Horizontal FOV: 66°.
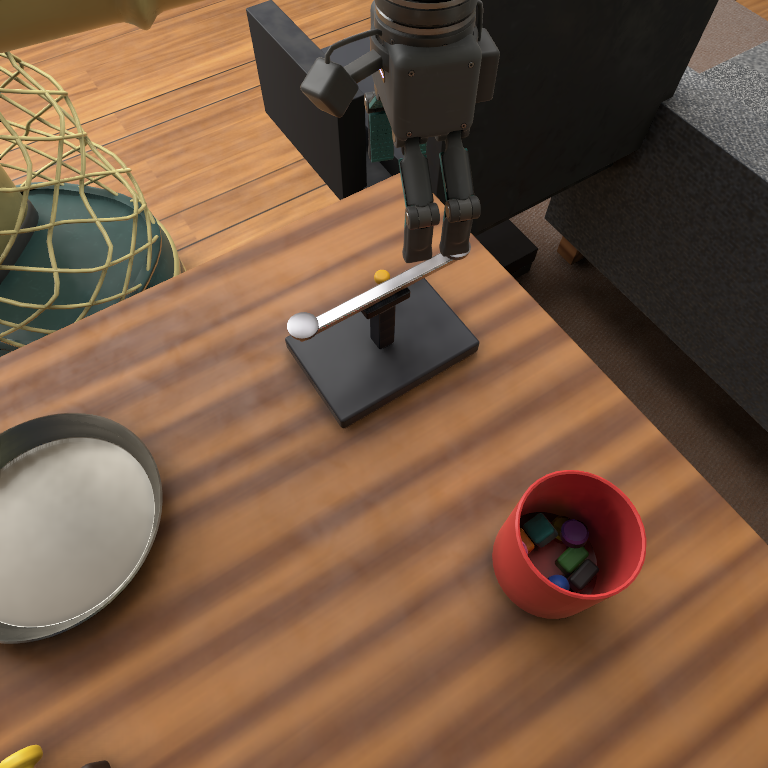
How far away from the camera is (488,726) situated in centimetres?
44.2

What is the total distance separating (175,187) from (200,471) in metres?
1.475

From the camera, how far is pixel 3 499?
0.517 metres

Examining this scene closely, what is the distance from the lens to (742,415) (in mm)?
1409

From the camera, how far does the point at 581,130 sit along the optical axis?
38.29 inches

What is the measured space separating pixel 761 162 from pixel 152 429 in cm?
102.1

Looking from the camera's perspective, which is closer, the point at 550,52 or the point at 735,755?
the point at 735,755

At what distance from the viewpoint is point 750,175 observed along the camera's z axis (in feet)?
3.197

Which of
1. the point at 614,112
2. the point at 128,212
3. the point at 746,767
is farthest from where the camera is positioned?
the point at 128,212

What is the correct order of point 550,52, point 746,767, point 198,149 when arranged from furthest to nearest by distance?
point 198,149 > point 550,52 > point 746,767

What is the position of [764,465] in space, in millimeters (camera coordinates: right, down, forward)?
(862, 185, 1349)

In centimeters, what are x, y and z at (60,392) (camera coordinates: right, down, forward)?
(-31.2, 0.8, 57.4)

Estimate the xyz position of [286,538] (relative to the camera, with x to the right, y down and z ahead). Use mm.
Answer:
(-83, 132, 508)

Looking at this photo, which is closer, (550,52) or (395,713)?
(395,713)

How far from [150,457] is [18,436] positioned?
0.415 feet

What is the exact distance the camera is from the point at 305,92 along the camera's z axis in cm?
37.5

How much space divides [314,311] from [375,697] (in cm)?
36.3

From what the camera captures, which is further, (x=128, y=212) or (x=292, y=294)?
(x=128, y=212)

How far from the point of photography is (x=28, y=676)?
1.496 ft

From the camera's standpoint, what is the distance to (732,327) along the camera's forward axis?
115.3 cm

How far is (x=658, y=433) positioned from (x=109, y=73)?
2.191 meters

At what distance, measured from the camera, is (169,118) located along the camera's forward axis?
1919 millimetres

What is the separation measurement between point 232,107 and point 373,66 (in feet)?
5.870
